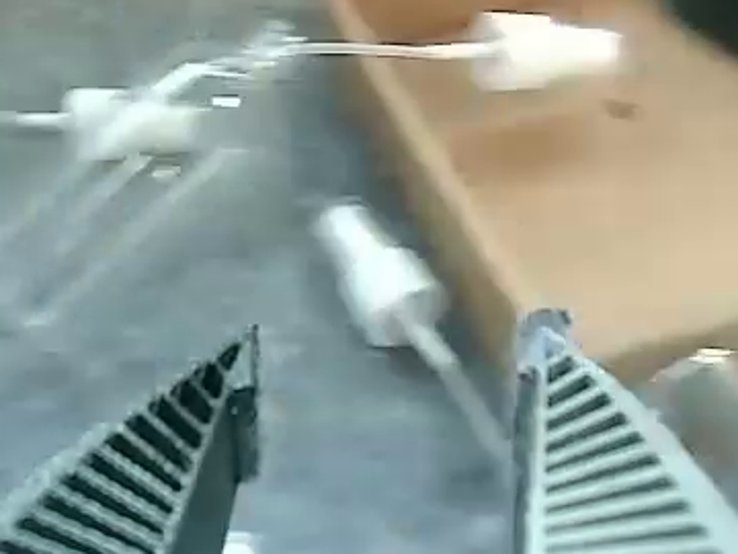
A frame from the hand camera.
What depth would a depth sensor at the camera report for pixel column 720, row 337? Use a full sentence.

In camera coordinates, pixel column 720, row 337 has a depth of 235 mm.

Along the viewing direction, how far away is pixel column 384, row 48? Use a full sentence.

The distance between the lens and pixel column 384, row 48 is 322 mm.

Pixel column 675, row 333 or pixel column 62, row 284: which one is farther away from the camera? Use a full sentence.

Seen from the camera, of pixel column 675, row 333 and pixel column 62, row 284 the further one is pixel column 62, row 284.

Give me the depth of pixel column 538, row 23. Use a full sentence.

The distance from the camera to pixel column 538, row 23 is 311 mm.

